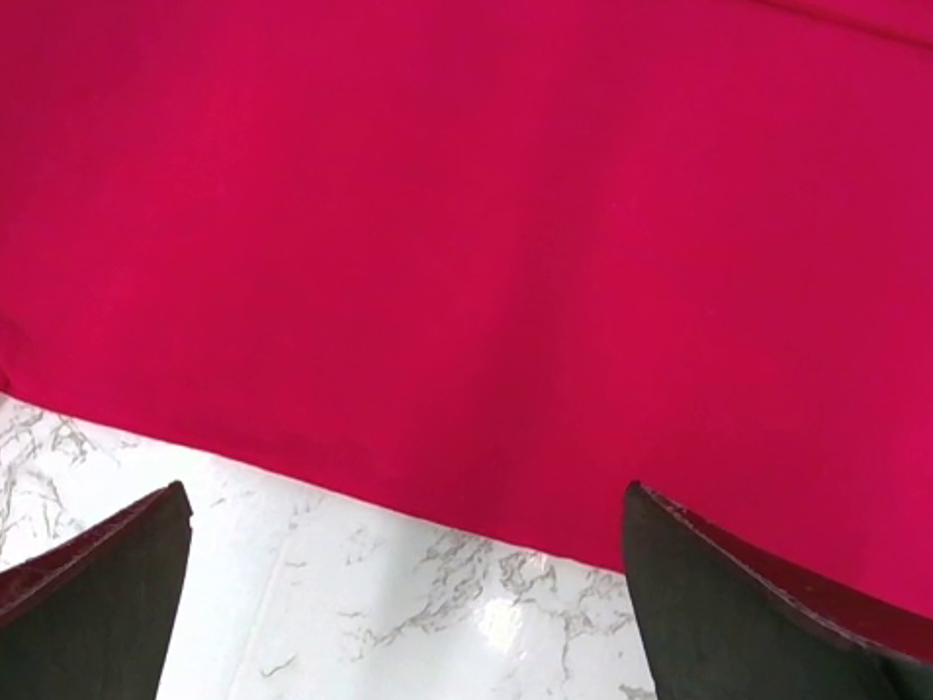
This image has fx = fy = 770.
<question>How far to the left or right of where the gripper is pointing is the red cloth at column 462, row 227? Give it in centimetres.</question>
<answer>2.1cm right</answer>
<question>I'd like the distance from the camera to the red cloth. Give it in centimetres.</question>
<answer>27.5cm</answer>
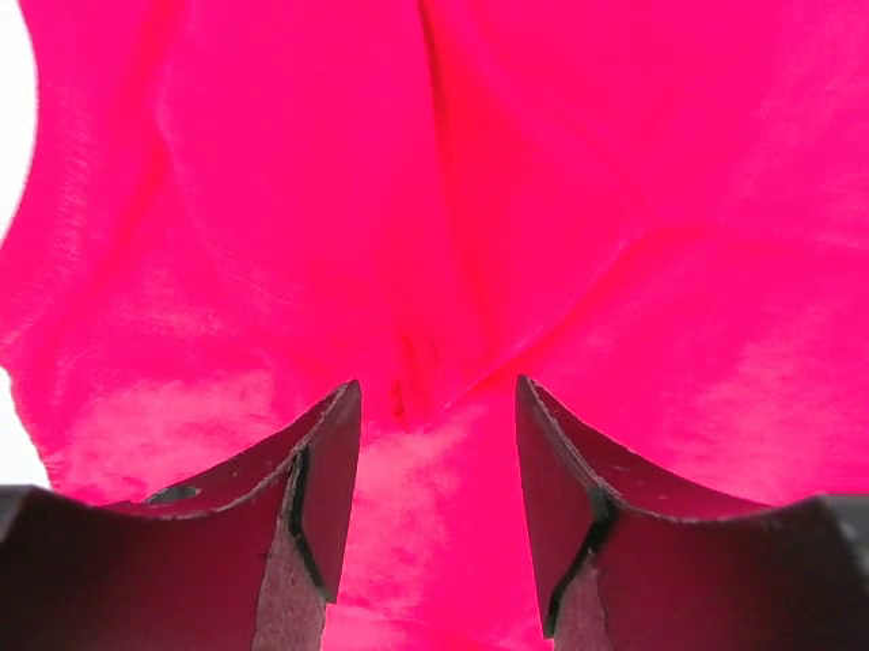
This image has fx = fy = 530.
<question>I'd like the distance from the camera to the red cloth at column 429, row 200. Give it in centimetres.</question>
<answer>18.4cm</answer>
